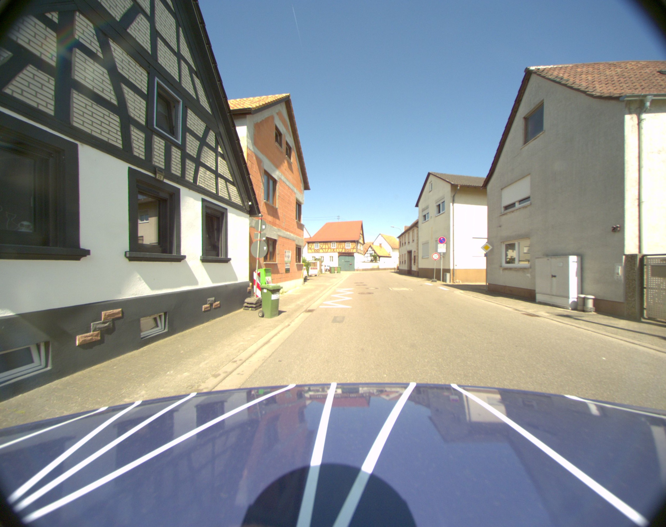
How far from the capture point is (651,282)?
5.66 m

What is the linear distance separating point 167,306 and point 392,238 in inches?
2502

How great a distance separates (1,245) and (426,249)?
2531 cm

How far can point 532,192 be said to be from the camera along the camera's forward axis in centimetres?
972

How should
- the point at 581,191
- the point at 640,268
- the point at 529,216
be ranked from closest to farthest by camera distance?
the point at 640,268 → the point at 581,191 → the point at 529,216

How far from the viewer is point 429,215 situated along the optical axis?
75.3ft

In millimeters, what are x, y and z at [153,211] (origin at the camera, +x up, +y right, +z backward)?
(1097, -3651, -4725)

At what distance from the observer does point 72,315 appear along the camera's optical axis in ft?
10.5

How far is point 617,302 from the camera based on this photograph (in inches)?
253

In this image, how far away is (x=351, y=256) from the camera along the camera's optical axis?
4926 cm

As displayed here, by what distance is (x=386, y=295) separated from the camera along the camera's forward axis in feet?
39.3

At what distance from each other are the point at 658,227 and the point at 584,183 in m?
2.12

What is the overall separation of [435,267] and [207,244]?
19963mm

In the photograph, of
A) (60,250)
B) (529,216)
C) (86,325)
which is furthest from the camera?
(529,216)

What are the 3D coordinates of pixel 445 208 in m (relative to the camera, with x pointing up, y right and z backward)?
(4.80, 9.26, -19.41)

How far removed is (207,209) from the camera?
5.97 meters

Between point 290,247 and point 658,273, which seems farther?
point 290,247

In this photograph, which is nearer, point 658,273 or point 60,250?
point 60,250

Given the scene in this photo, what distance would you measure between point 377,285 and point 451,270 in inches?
260

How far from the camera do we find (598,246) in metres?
6.97

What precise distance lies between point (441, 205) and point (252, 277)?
17861mm

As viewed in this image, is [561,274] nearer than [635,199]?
No

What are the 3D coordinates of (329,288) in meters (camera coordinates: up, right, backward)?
(-1.45, -0.30, -15.44)
